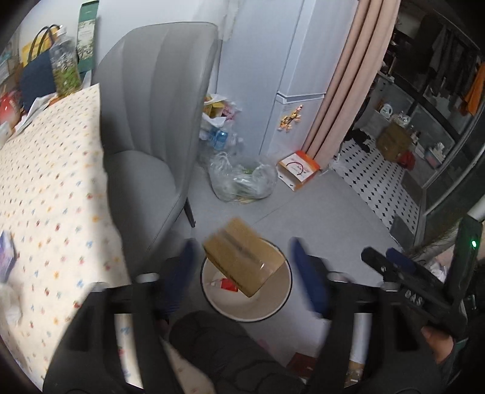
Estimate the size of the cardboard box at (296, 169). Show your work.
Actual size ≈ 21.3 cm
Opposite edges: (285, 158), (308, 180)
Apparent size = sqrt((308 - 285)^2 + (180 - 158)^2) = 32 px
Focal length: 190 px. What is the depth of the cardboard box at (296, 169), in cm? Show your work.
Distance from the camera = focal length * actual size / apparent size = 190 * 21.3 / 32 = 126.5 cm
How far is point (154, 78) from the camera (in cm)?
43.7
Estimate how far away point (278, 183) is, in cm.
122.4
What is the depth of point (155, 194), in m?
0.517
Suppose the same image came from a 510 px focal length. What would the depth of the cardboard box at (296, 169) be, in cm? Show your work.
Distance from the camera = focal length * actual size / apparent size = 510 * 21.3 / 32 = 339.5 cm
